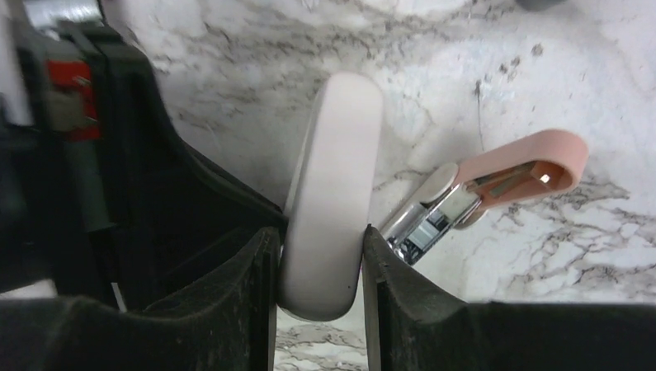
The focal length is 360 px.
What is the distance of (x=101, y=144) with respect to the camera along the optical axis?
9.6 centimetres

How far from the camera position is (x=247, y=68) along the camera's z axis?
18.7cm

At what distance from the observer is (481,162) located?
16.4 centimetres

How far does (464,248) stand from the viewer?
209 millimetres

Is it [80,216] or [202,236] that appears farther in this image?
[202,236]

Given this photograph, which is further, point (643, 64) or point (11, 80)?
point (643, 64)

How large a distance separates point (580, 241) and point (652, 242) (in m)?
0.043

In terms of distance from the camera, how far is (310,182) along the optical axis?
13.8 cm

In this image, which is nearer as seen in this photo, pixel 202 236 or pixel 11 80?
pixel 11 80

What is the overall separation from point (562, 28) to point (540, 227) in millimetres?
109

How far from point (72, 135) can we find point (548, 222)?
22.7 cm

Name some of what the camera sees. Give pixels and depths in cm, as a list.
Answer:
- white top cover (332, 196): 13.7 cm
- metal magazine (431, 221): 18.5 cm

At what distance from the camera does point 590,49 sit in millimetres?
183

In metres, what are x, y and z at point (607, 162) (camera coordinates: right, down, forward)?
(0.157, -0.013, 0.196)

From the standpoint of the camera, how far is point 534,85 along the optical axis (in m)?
0.187

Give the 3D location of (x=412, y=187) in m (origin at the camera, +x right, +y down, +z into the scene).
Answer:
(0.048, 0.001, 0.201)

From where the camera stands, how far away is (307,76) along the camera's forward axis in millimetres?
187

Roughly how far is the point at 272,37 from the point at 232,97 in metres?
0.037
